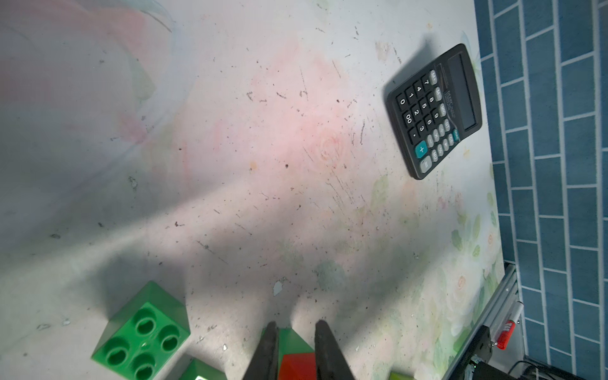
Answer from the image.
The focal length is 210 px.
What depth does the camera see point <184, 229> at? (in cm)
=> Somewhere near 15.6 cm.
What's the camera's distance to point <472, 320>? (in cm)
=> Looks like 42.1 cm.
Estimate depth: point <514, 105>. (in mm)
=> Estimated at 449 mm.
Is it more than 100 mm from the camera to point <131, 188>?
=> yes
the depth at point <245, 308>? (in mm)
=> Roughly 181 mm from the viewpoint.
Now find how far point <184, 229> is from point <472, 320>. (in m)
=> Approximately 0.545 m.
